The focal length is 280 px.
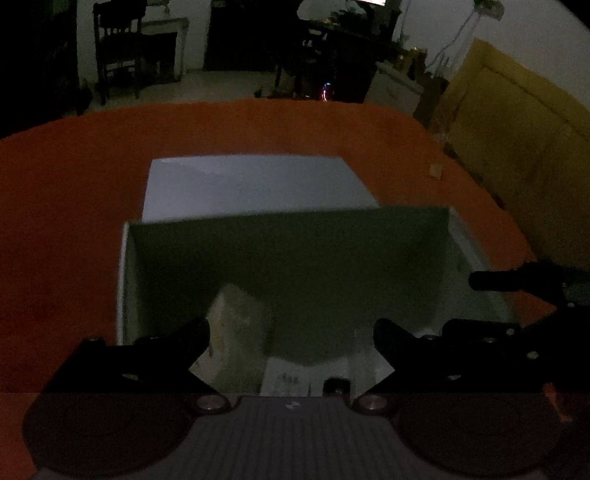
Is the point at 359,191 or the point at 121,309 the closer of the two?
the point at 121,309

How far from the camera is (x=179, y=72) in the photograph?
2074 millimetres

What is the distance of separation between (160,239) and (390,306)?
299mm

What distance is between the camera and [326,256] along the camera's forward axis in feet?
1.003

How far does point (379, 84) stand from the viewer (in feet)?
3.683

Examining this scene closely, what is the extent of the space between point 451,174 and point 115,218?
0.850 m

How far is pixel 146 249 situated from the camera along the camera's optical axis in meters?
0.211

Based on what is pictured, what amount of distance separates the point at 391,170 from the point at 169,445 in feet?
2.230

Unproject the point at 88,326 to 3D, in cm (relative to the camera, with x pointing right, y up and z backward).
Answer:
(-23.8, -8.1, -24.6)

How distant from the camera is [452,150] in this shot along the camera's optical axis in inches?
34.49

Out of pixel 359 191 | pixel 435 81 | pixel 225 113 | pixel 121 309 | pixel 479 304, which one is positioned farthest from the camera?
pixel 435 81

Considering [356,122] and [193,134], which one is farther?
[356,122]

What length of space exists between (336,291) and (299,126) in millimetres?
501

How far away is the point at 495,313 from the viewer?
9.85 inches

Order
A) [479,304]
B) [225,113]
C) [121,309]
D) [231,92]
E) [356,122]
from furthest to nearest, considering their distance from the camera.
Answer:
[231,92], [356,122], [225,113], [479,304], [121,309]

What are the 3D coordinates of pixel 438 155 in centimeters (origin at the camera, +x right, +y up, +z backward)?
(47.7, 33.1, -76.6)

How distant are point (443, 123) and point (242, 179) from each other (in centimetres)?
91.5

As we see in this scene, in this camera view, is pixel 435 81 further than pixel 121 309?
Yes

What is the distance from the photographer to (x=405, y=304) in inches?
14.50

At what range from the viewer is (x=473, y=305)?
0.286m

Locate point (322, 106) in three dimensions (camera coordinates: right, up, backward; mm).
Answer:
(95, 485, -792)

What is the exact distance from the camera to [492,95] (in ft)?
2.139

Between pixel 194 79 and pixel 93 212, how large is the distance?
2.526 meters
